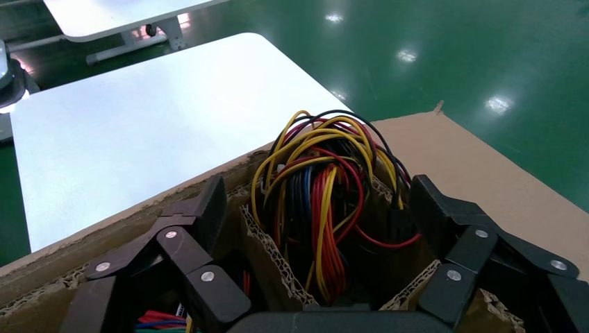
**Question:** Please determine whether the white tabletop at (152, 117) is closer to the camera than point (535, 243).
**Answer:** No.

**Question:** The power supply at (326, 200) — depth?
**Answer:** I'd say 16.4 cm.

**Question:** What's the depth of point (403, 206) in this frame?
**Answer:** Looks like 17.0 cm.

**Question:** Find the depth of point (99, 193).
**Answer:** Its depth is about 48.9 cm.

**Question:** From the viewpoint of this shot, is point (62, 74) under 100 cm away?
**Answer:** No.

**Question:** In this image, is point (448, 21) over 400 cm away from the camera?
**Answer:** No.

